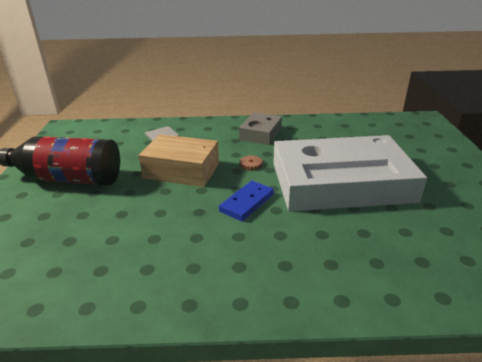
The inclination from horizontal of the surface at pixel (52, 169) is 84°.
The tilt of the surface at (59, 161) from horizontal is 62°.
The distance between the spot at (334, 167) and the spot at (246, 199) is 14.0 cm.
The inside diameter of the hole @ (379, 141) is 2.1 cm.
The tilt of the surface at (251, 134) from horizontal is 90°.
